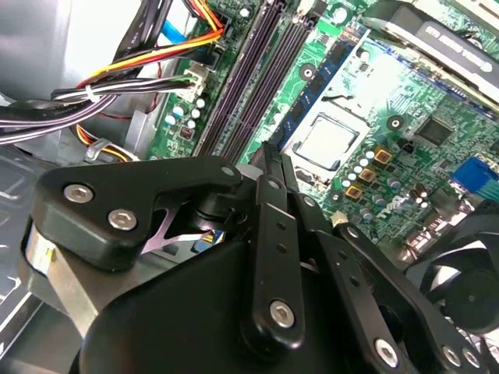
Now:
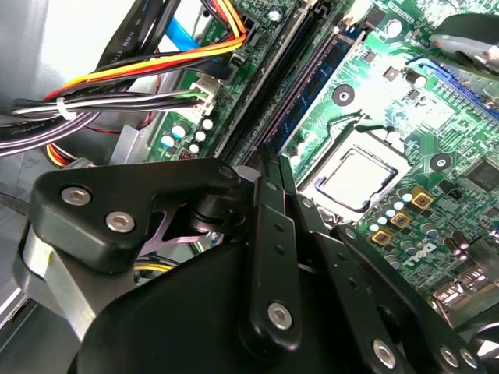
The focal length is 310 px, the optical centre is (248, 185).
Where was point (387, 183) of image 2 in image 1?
[352, 143]
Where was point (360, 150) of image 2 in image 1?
[326, 117]
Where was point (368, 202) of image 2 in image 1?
[338, 161]
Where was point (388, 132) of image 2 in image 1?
[347, 99]
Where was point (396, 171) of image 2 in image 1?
[358, 133]
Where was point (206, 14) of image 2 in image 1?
[193, 16]
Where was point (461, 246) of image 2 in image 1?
[421, 195]
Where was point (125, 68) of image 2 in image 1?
[134, 59]
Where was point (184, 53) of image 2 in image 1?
[176, 45]
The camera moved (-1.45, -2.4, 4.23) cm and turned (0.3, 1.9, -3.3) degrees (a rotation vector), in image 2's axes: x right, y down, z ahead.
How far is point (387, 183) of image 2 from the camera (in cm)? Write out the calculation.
Match in image 1: (352, 143)
Lens distortion: small
Corrected for the turn = (352, 143) rotated by (-0.3, -1.9, 3.3) degrees = (343, 151)
Disparity in x = 343 - 387 = -44 px
Pixels from centre = 343 - 248 = 95 px
Depth = (focal length × move right - pixels from centre × move ahead) / disparity = (310 × (-1.45) - 95 × 4.23) / (-44) = (-449.5 - 401.85) / (-44) = -851.35 / (-44) = 19.3 cm
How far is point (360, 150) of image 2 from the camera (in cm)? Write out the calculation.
Match in image 1: (326, 117)
Lens distortion: small
Corrected for the turn = (326, 117) rotated by (-0.3, -1.9, 3.3) degrees = (319, 123)
Disparity in x = 319 - 360 = -41 px
Pixels from centre = 319 - 248 = 71 px
Depth = (focal length × move right - pixels from centre × move ahead) / disparity = (310 × (-1.45) - 71 × 4.23) / (-41) = (-449.5 - 300.33) / (-41) = -749.83 / (-41) = 18.3 cm
